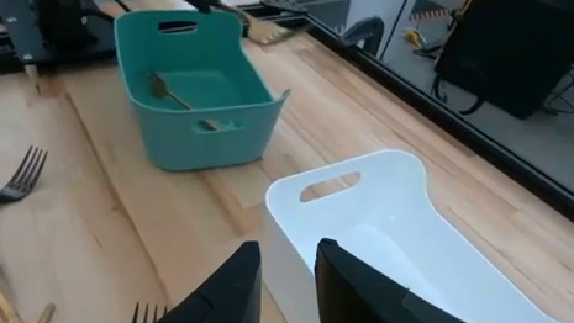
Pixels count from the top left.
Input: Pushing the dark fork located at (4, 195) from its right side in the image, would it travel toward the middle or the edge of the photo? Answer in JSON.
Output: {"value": "the edge"}
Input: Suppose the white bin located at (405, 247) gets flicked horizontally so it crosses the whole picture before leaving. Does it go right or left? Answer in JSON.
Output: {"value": "left"}
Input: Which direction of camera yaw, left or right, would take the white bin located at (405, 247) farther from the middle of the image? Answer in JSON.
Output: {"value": "left"}
